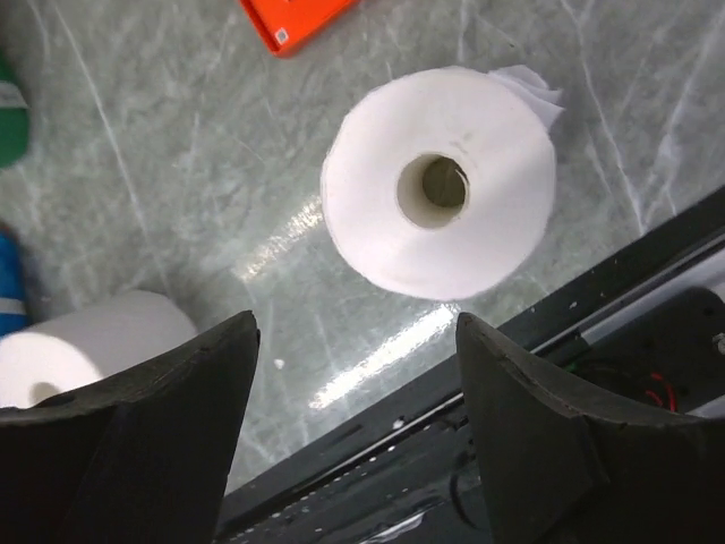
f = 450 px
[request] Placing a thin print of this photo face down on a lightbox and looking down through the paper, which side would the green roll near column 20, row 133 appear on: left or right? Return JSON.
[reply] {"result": "right"}
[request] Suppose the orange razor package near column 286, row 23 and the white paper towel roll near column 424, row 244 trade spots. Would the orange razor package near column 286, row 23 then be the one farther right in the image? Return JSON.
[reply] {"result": "yes"}
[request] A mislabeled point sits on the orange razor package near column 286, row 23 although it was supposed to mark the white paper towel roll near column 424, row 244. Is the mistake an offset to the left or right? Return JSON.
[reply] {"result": "left"}
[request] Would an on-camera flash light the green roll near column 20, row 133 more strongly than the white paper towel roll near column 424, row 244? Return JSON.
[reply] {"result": "no"}
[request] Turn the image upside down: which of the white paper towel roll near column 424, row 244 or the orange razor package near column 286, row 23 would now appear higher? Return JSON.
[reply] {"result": "the white paper towel roll"}
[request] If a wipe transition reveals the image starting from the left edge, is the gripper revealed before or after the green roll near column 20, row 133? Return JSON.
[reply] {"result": "after"}
